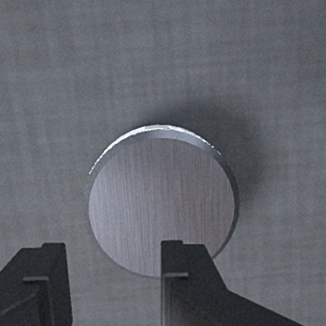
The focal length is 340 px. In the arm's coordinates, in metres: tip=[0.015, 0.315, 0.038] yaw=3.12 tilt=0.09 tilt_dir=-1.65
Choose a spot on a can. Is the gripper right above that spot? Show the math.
Can: at (158, 198)
Going straight down, the gripper lands at: (131, 189)
Error right in the picture ≈ 0.014 m
Error up in the picture ≈ -0.005 m
Picture right, in the arm's axes = (cos(yaw), sin(yaw)) = (cos(3.12), sin(3.12)) = (-1.000, 0.022)
Picture up, in the arm's axes = (-sin(yaw), cos(yaw)) = (-0.022, -1.000)
Move = error right · picture right + error up · picture up = 0.014 · (-1.000, 0.022) + (-0.005) · (-0.022, -1.000) = (-0.014, 0.005) m
New position = tip + move = (0.015, 0.315) + (-0.014, 0.005) = (0.001, 0.320) m
Distance to move = √((-0.014)² + 0.005²) = 0.015 m
Lined up (within 0.02 m)? 0.015 < 0.02, so yes
